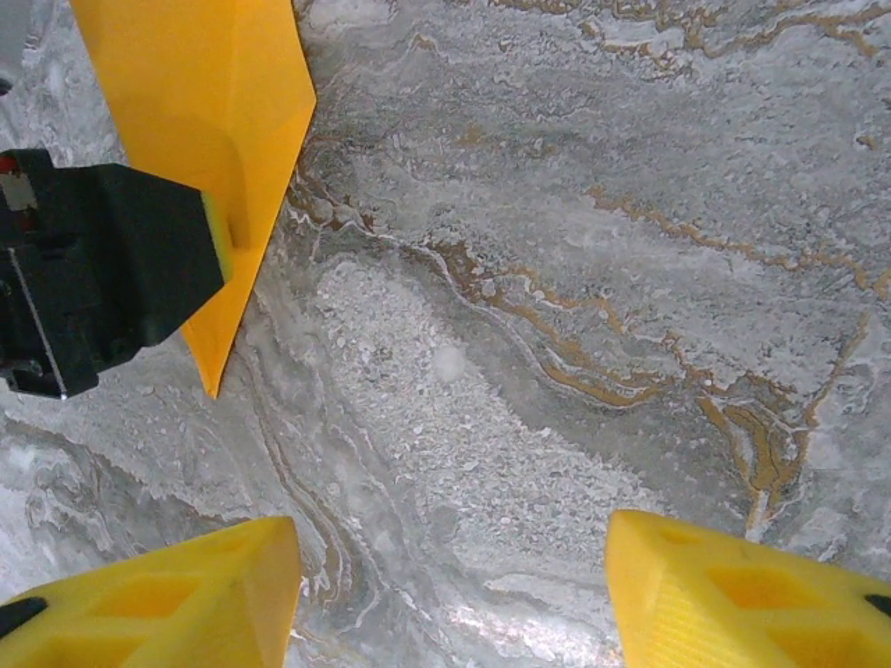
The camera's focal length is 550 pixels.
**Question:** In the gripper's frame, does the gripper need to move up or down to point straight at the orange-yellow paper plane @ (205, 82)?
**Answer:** Up.

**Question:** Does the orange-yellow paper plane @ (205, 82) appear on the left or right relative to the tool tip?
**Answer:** Left.

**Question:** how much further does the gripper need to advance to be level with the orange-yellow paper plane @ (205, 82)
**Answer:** Roughly 183 mm.

